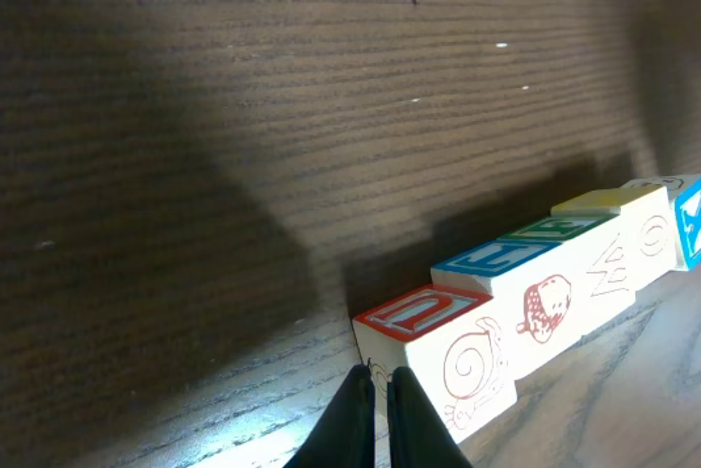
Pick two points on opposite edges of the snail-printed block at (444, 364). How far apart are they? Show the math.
Actual size ≈ 4.2 cm
Opposite edges: (420, 287), (467, 437)
Size in the image = √((467 - 420)² + (437 - 287)²) = 157 px
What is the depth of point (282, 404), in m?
0.11
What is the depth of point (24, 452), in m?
0.09
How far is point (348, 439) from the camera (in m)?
0.06
